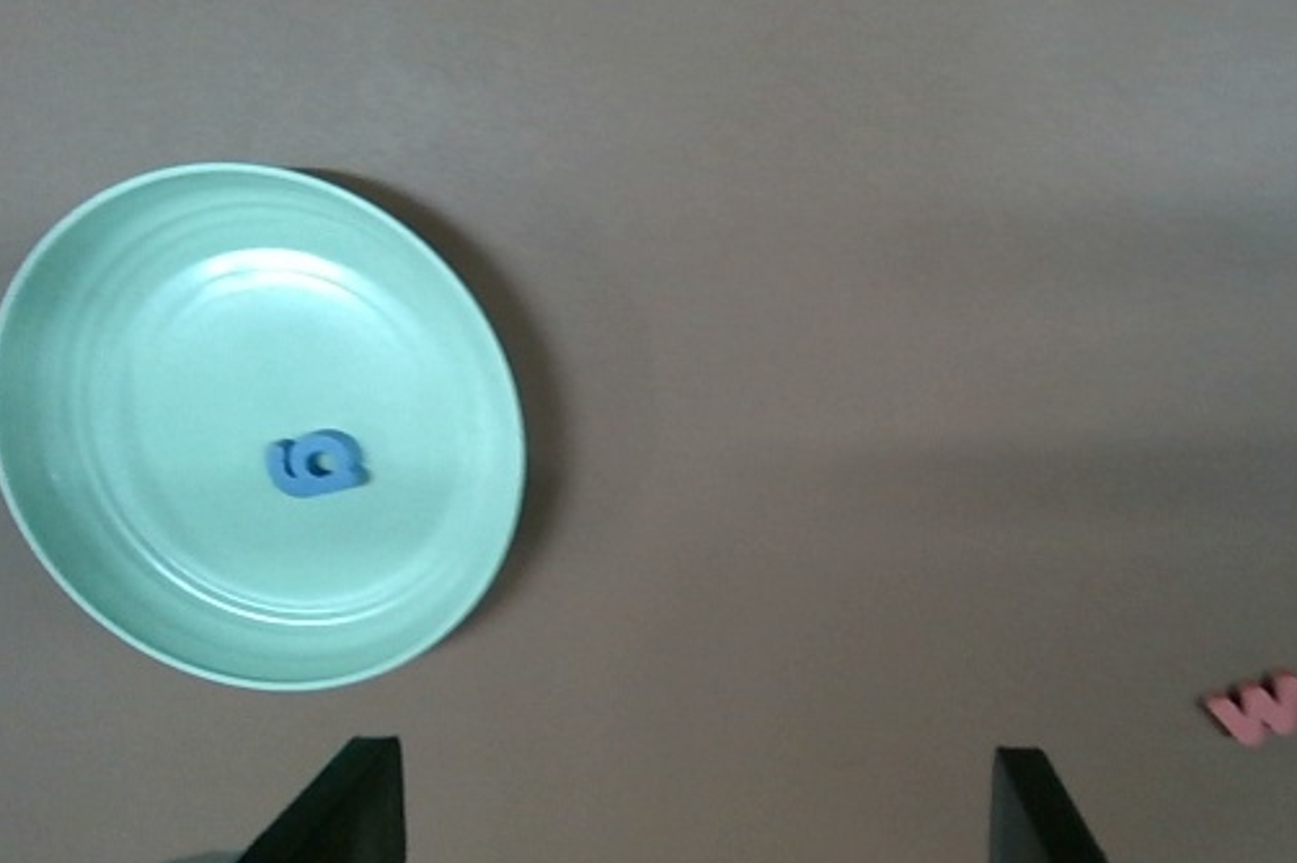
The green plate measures 20 centimetres across.
